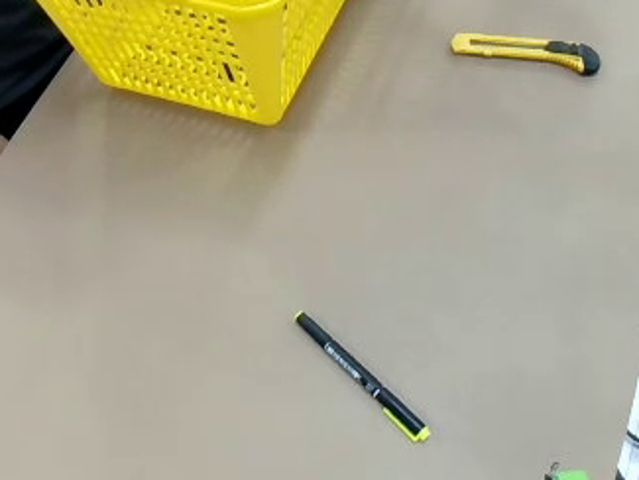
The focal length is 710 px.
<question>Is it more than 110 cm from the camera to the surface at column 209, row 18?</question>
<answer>No</answer>
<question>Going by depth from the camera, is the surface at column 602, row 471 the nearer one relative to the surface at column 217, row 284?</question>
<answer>Yes</answer>
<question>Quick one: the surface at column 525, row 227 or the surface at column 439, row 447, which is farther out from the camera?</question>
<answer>The surface at column 525, row 227, by depth.</answer>
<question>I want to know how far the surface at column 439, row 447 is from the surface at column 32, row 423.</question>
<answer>My estimate is 31.0 cm.</answer>
